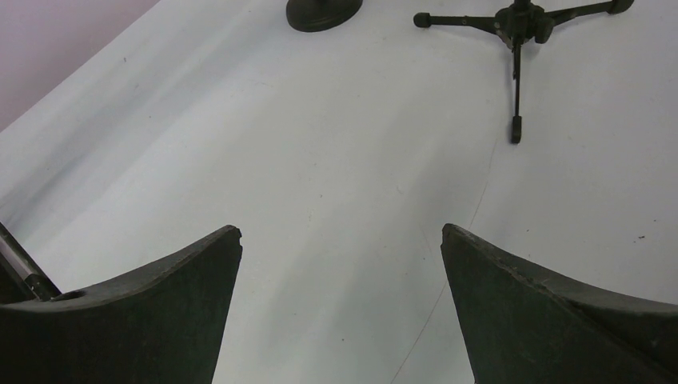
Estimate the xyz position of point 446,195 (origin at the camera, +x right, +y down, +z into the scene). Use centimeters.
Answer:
(8.8, 0.2, 29.0)

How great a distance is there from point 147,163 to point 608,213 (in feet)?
1.496

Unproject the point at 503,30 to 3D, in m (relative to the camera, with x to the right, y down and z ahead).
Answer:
(0.158, -0.159, 0.334)

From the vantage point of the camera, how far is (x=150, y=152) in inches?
16.29

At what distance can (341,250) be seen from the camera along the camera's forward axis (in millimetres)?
287

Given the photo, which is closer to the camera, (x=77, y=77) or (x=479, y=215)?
(x=479, y=215)

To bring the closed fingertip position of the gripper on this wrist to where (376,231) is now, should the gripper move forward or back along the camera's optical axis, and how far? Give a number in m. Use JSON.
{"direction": "forward", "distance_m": 0.139}

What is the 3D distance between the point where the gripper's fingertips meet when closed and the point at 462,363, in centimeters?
14.4

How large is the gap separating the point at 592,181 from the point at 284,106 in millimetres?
308

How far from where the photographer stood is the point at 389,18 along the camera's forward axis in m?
0.437

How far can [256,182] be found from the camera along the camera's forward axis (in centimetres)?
34.9

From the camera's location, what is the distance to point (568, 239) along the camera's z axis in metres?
0.248

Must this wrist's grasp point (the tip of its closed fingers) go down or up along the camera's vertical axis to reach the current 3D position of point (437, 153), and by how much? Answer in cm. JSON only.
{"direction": "up", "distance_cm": 5.4}

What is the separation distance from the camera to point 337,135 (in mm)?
354

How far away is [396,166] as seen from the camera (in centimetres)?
31.7

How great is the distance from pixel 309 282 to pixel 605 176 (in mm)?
247

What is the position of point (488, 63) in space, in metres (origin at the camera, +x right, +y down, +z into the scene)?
(0.152, -0.135, 0.356)

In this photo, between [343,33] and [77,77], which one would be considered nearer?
[343,33]

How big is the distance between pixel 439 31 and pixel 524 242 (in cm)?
27.0

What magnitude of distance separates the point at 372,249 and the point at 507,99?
0.194 meters

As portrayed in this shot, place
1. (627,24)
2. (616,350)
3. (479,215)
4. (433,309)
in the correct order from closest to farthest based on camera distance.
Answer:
(616,350)
(433,309)
(479,215)
(627,24)

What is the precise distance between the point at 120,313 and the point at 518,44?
1.228 feet

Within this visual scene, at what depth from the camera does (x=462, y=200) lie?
28.4 centimetres

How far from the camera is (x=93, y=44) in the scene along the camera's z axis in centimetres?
62.4

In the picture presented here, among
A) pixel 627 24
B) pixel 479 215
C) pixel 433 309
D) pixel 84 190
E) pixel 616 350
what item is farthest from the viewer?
pixel 84 190

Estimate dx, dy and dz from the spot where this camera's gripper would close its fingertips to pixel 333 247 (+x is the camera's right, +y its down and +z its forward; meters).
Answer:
(-0.006, 0.028, 0.141)

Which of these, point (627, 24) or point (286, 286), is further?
point (627, 24)
